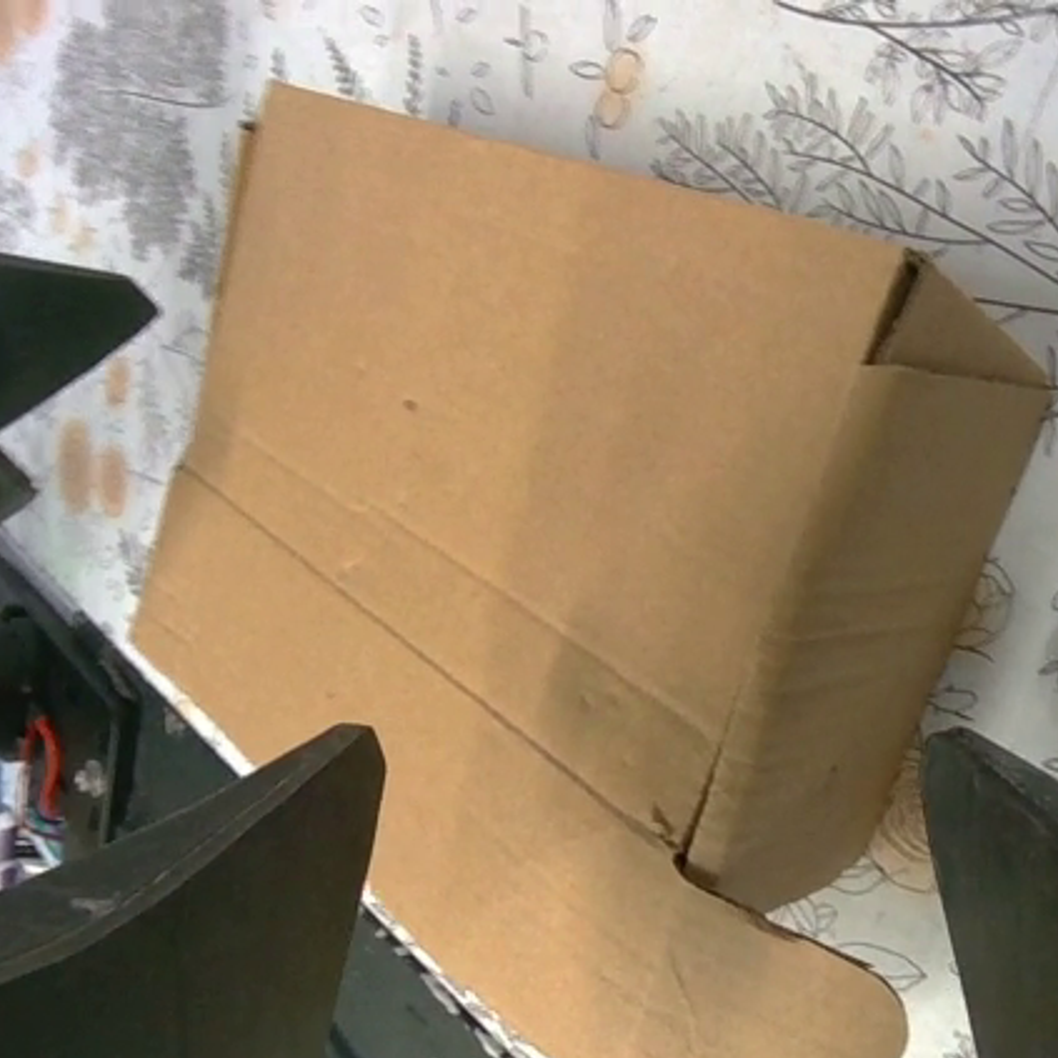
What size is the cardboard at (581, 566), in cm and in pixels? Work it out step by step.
Physical size ≈ 13.7 cm
Endpoints: (482, 995), (669, 186)
Size in the image = √((669 - 482)² + (995 - 186)²) = 830 px
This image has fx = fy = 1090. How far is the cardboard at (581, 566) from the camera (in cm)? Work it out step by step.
Distance from the camera = focal length · physical size / size in the image = 1090 · 13.7 / 830 = 18.0 cm
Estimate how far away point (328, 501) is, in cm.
21.9
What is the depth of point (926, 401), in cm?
14.5
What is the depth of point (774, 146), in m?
0.208
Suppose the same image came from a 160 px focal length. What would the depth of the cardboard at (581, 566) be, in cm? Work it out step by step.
Distance from the camera = focal length · physical size / size in the image = 160 · 13.7 / 830 = 2.6 cm
